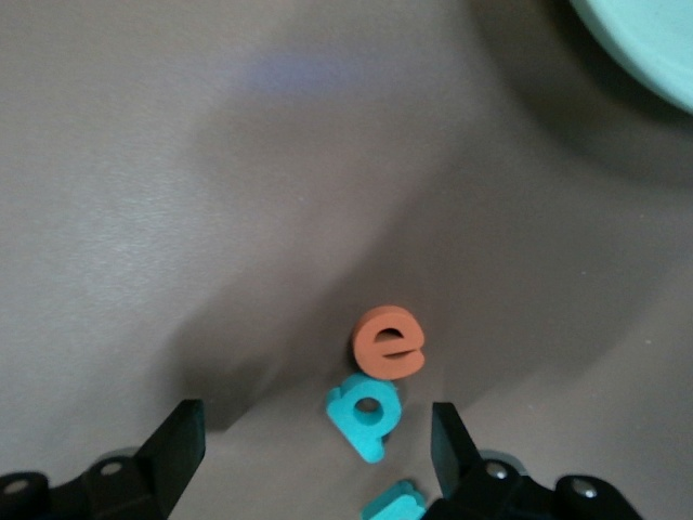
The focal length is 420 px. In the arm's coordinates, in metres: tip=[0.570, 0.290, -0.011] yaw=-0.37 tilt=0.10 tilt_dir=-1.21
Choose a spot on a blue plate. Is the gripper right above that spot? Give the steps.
Blue plate: pixel (645, 35)
Where the gripper would land: (321, 414)
Offset right in the picture ≈ 0.105 m
Offset up in the picture ≈ 0.133 m
Picture right, in the arm's axes = (cos(yaw), sin(yaw)) = (cos(-0.37), sin(-0.37)) = (0.932, -0.362)
Picture up, in the arm's axes = (-sin(yaw), cos(yaw)) = (0.362, 0.932)
Move = offset right × picture right + offset up × picture up = 0.105 × (0.932, -0.362) + 0.133 × (0.362, 0.932) = (0.146, 0.086) m
Goal = tip + move = (0.570, 0.290) + (0.146, 0.086) = (0.716, 0.376) m
Distance to move = √(0.146² + 0.086²) = 0.169 m
Lined up (within 0.02 m)? 0.169 ≥ 0.02, so no
